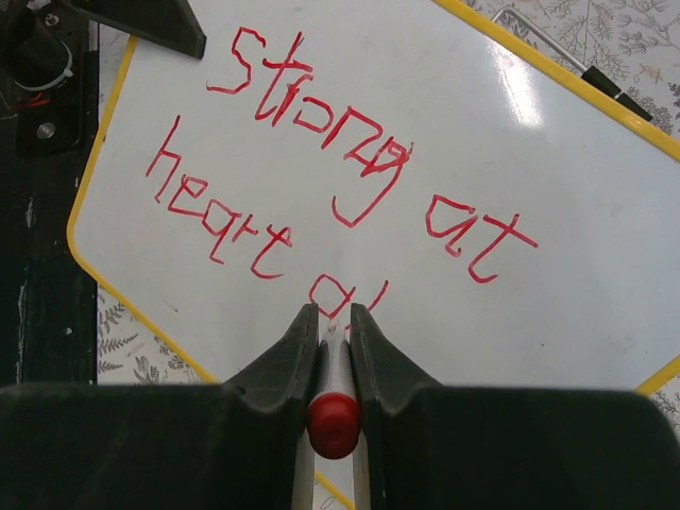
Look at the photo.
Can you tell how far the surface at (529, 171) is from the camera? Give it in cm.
20.1 cm

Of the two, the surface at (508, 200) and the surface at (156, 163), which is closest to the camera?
The surface at (508, 200)

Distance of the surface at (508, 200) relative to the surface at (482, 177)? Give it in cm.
1.7 cm

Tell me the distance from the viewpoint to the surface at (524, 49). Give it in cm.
19.0 cm

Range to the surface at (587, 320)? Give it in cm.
20.5 cm

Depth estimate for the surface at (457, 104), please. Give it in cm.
20.6 cm

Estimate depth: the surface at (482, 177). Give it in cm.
20.9 cm

